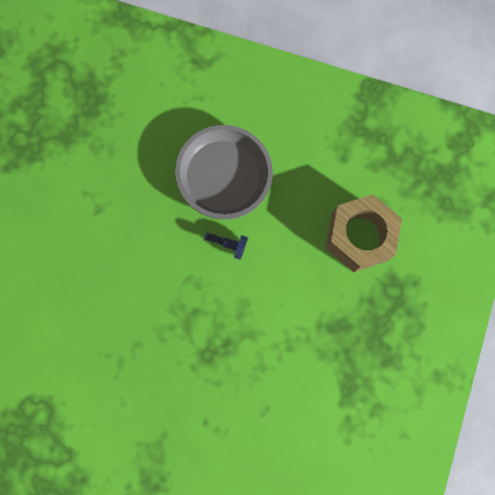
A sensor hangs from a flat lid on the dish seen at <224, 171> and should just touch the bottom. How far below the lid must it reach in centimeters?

1.0

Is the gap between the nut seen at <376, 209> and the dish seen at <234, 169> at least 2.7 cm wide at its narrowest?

Yes.

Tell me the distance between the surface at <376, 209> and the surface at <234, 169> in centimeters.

8.9

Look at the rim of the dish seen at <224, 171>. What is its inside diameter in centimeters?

5.3

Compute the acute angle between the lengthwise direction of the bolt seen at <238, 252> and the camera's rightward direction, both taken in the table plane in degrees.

18

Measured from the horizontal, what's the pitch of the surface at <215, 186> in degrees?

0

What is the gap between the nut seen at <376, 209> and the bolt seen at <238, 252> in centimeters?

4.8

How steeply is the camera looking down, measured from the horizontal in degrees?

78

